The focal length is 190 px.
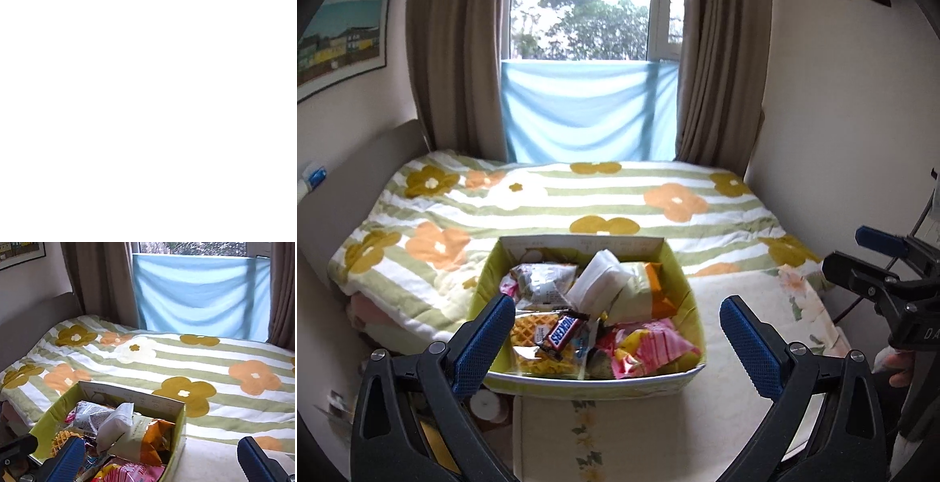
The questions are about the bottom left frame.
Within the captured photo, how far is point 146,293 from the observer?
147.7 centimetres

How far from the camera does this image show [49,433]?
15.36 inches

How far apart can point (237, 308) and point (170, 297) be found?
514 millimetres

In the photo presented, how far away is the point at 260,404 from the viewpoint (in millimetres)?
690

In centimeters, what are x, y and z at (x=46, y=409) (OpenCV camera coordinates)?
(-44.7, 19.2, 74.5)

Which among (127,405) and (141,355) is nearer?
(127,405)

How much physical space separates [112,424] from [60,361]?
2.784ft

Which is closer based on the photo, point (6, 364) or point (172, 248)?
point (6, 364)

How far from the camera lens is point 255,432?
579 mm

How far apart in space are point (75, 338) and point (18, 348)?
411 mm

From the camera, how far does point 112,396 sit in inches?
17.91

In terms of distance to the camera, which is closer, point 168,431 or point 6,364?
point 168,431

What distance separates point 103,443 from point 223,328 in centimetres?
131.2

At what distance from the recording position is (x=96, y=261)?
1.375 metres

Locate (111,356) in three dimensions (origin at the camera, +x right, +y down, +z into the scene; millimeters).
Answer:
(-209, -33, 1116)

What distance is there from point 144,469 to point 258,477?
0.786 feet

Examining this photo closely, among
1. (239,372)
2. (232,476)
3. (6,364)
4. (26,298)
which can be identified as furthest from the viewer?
(26,298)

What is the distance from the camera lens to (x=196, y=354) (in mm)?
1038

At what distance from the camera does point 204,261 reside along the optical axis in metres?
1.198

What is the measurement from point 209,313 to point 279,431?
1.029 m

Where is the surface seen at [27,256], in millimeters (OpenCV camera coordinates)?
(-887, -803, 1067)

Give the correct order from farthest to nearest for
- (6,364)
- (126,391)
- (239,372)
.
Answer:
(6,364) > (239,372) > (126,391)

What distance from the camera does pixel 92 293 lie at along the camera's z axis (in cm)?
150.6
